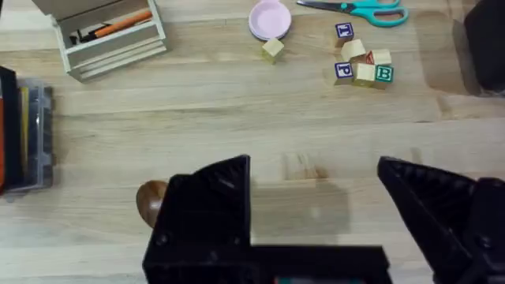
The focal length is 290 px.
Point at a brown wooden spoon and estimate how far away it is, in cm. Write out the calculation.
Pixel: (151, 192)
Opposite edges: (142, 217), (155, 181)
Apparent size = sqrt((155 - 142)^2 + (217 - 181)^2) = 38 px
Actual size: about 6.2 cm
Distance from the camera = focal length * actual size / apparent size = 290 * 6.2 / 38 = 47.3 cm
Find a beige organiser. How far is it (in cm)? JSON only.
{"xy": [93, 57], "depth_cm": 55.0}
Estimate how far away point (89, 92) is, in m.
0.55
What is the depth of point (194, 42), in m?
0.56
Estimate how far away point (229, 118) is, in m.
0.52
